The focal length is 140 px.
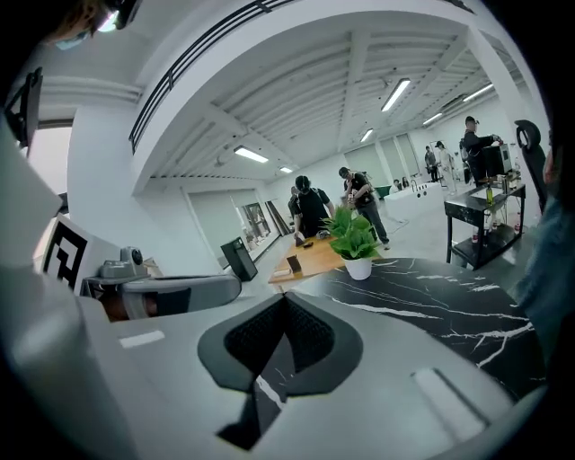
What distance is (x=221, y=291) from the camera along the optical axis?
108 millimetres

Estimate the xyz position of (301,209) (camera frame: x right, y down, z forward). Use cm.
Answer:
(20.0, -26.9, 191.3)

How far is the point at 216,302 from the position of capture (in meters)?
0.10

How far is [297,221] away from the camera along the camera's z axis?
6.366ft

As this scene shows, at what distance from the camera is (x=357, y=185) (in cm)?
212.6

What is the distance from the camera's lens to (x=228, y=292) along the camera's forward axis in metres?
0.11

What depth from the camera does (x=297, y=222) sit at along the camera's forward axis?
1942 millimetres

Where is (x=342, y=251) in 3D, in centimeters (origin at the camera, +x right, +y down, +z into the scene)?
(18.7, 7.6, 43.7)

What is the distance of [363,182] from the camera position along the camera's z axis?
2045 mm

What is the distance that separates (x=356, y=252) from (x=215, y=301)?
1.295ft

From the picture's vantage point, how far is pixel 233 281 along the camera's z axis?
118mm

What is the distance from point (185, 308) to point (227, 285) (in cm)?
4.1

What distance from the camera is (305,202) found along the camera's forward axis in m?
1.85

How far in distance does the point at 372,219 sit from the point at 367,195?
43.4cm

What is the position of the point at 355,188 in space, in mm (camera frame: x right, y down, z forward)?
(1181, -703, 2166)
